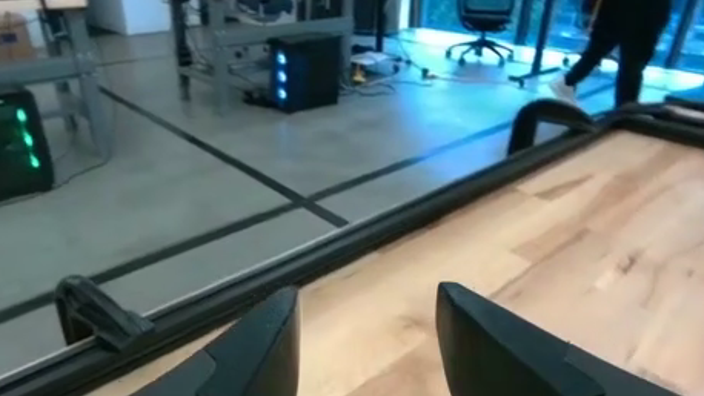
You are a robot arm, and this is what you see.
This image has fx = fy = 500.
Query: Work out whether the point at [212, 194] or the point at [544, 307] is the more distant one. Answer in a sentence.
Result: The point at [212, 194] is farther.
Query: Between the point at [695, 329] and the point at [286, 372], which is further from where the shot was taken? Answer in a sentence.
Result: The point at [695, 329] sits farther back.
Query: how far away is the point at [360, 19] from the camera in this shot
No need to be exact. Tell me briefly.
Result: Looks like 503 centimeters.
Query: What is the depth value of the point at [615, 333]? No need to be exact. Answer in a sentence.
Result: The camera is 34 centimeters from the point at [615, 333].
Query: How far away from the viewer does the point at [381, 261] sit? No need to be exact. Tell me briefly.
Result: Close to 40 centimeters.
